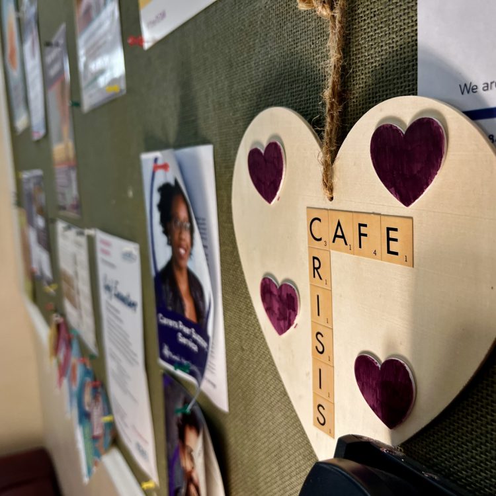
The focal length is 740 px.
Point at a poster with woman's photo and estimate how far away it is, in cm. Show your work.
Pixel: (187, 264)
Endpoints: (173, 151), (219, 407)
Size in the image = √((219 − 173)² + (407 − 151)²) = 260 px
Actual size ≈ 24.4 cm
Distance = focal length × actual size / size in the image = 740 × 24.4 / 260 = 69.4 cm
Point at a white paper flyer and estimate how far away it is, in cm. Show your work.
Pixel: (125, 346)
Endpoints: (110, 235), (155, 481)
Size in the image = √((155 − 110)² + (481 − 235)²) = 250 px
Actual size ≈ 31.8 cm
Distance = focal length × actual size / size in the image = 740 × 31.8 / 250 = 94.1 cm
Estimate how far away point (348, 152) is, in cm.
46.6
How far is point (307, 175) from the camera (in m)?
0.501
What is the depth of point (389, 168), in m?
0.442
